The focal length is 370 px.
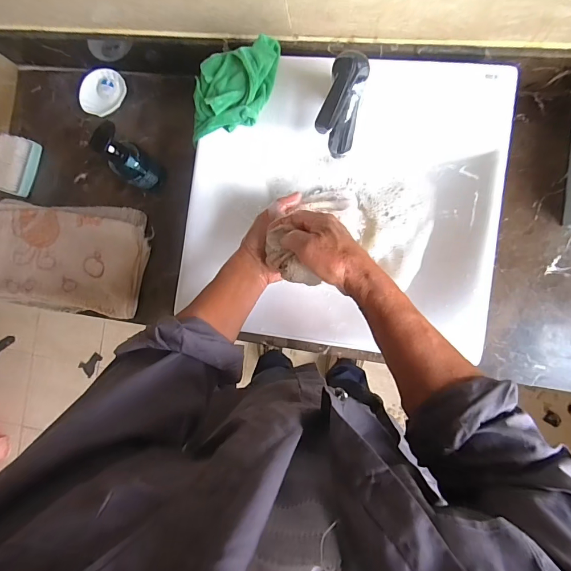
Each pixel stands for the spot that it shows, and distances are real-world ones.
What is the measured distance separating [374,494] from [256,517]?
2.97 inches

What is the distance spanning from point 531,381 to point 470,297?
0.809ft

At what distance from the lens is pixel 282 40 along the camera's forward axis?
2.029 feet

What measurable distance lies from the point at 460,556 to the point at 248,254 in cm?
40.6

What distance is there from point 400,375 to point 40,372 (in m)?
1.927

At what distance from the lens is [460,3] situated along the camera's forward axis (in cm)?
50.4

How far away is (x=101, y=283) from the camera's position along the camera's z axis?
0.741 meters

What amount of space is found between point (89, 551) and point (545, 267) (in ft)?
2.405

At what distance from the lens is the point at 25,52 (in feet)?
2.656

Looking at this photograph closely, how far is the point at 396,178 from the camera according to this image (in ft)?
1.998

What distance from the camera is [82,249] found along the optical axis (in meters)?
0.756

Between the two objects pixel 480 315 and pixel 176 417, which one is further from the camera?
pixel 480 315

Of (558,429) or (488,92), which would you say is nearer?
(488,92)

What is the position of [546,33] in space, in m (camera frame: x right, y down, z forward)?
(0.386, -0.373, 0.539)

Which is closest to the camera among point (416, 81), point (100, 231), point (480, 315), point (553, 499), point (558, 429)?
point (553, 499)

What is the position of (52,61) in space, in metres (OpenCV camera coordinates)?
(-0.533, -0.513, 0.827)

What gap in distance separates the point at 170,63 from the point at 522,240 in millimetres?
744

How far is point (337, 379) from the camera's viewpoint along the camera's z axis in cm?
119.9

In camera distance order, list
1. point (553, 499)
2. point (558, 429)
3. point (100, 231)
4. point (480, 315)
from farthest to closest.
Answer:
point (558, 429) > point (100, 231) > point (480, 315) > point (553, 499)

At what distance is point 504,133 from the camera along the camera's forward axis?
1.763 feet

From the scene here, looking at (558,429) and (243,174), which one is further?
(558,429)

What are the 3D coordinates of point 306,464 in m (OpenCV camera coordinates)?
(0.017, 0.140, 0.288)

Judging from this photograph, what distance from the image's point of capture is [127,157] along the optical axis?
25.76 inches
